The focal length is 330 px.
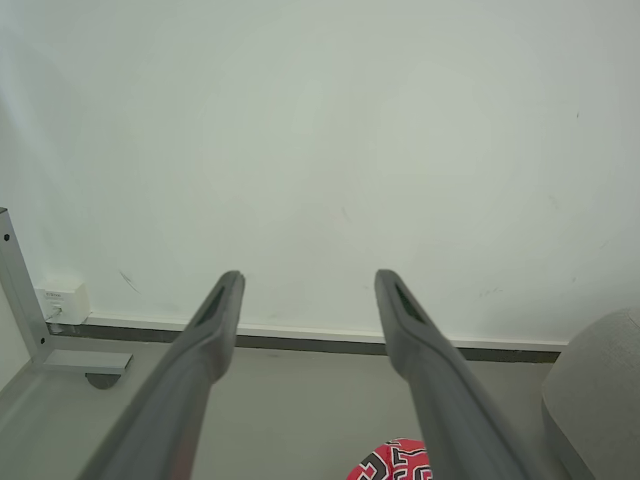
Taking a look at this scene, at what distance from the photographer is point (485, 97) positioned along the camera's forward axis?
1.999 ft

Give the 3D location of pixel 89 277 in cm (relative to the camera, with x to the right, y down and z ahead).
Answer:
(-53.5, 8.5, 71.4)

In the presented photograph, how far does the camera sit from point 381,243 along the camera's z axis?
0.72m

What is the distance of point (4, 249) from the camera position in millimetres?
512

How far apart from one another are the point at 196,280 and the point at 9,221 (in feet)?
1.16

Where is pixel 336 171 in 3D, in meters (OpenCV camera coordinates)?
(0.032, -0.134, 0.650)

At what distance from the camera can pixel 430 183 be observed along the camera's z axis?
0.67 m

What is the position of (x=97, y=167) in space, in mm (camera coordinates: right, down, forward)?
(-442, -146, 619)

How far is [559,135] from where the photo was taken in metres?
0.64

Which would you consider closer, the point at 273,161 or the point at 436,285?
the point at 273,161

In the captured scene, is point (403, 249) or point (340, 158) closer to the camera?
point (340, 158)

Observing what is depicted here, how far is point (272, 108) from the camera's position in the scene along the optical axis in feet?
1.96

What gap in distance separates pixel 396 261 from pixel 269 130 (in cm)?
38.8

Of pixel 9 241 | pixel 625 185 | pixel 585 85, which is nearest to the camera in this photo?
pixel 9 241

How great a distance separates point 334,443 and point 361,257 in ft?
1.26

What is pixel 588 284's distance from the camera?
2.598 feet

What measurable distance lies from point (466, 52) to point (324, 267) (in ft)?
1.58

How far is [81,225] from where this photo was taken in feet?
2.18

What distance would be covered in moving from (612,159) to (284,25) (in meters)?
0.69

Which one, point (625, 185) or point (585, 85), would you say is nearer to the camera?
point (585, 85)

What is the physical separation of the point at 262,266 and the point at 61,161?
45.6cm

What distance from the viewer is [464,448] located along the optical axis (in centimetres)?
5.5

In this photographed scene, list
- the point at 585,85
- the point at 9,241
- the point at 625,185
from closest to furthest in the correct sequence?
the point at 9,241 → the point at 585,85 → the point at 625,185
